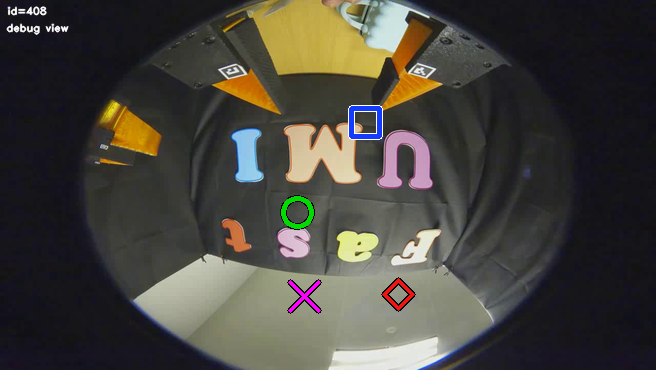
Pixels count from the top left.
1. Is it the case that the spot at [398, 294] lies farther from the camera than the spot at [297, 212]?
Yep
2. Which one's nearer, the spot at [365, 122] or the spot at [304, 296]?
The spot at [365, 122]
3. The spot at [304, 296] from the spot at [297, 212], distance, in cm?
Around 200cm
